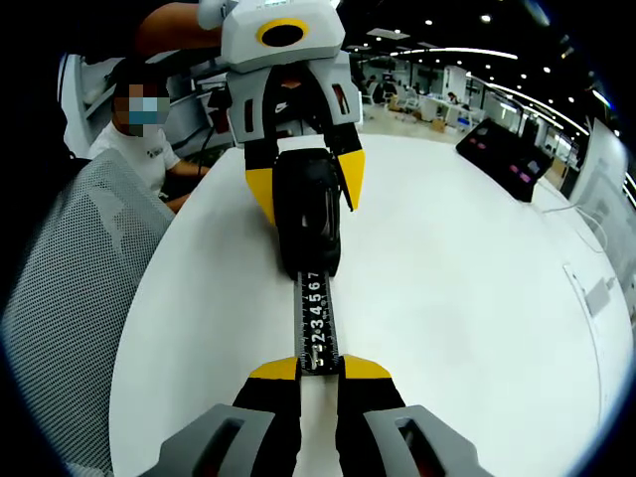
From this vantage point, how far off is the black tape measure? 12.3 centimetres.
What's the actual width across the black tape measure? 2.5 centimetres.
